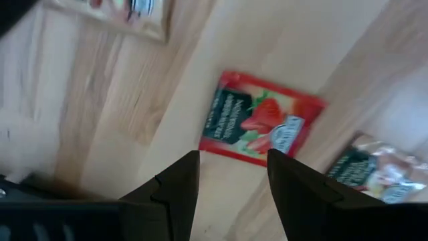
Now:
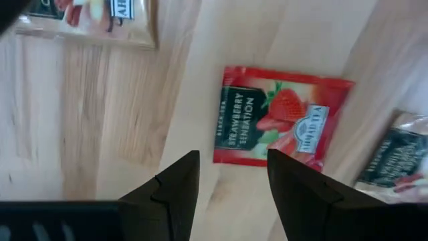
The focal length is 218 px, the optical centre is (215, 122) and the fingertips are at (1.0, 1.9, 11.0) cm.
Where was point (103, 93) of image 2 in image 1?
[110, 72]
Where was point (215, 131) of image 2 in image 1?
[204, 122]
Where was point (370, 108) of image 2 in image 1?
[337, 127]
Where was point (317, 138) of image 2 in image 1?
[290, 144]
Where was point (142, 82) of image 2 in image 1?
[147, 69]
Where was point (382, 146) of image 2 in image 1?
[341, 160]
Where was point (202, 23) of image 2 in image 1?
[210, 29]
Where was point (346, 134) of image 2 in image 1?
[314, 145]
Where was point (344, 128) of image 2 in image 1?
[313, 140]
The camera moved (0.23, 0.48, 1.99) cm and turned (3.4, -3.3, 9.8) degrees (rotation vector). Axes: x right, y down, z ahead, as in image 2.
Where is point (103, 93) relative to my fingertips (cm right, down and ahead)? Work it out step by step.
Match in image 1: (110, 72)
Lens distortion: small
Without the rotation = (110, 72) rotated by (-3.4, 3.3, -9.8) degrees = (120, 103)
Parallax in x = 120 - 103 = 17 px
Pixels from centre = 120 - 215 = -95 px
Depth = (focal length · move right - pixels from centre · move ahead) / parallax = (218 · 0.23 - (-95) · 1.99) / 17 = (50.14 - (-189.05)) / 17 = 239.19 / 17 = 14.1 cm
Right of the camera = (x - centre x) · depth / focal length = (103 - 215) · 14.1 / 218 = -7.2 cm
Down from the camera = (y - centre y) · depth / focal length = (93 - 122) · 14.1 / 218 = -1.9 cm
Offset = (right, down, depth) - fingertips = (-7.2, -1.9, 14.1) - (1.0, 1.9, 11.0) = (-8.2, -3.8, 3.1) cm
Would closing now pinch that exact spot? no
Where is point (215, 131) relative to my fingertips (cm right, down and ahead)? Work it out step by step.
Match in image 1: (204, 122)
Lens distortion: small
Without the rotation = (204, 122) rotated by (-3.4, 3.3, -9.8) degrees = (218, 136)
Parallax in y = 136 - 131 = 5 px, too small to triangulate
Estimated depth ≈ 14.3 cm
Right of the camera = (x - centre x) · depth / focal length = (215 - 215) · 14.3 / 218 = 0.0 cm
Down from the camera = (y - centre y) · depth / focal length = (131 - 122) · 14.3 / 218 = 0.6 cm
Offset = (right, down, depth) - fingertips = (0.0, 0.6, 14.3) - (1.0, 1.9, 11.0) = (-1.0, -1.3, 3.3) cm
Would closing now pinch that exact spot? no
